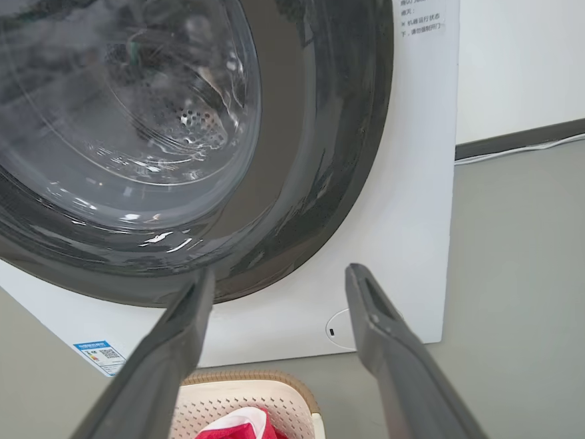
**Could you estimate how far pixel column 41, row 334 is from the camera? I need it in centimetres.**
About 68.7 cm.

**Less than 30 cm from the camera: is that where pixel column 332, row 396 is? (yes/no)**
No.

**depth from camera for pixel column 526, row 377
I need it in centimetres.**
About 43.4 cm.

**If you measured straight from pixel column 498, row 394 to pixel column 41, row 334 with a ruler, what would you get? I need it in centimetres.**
About 86.7 cm.

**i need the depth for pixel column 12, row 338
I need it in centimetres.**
About 70.3 cm.

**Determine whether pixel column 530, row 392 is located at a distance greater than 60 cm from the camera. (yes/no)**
No.

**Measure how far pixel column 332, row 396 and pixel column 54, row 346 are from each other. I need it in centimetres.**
About 58.9 cm.

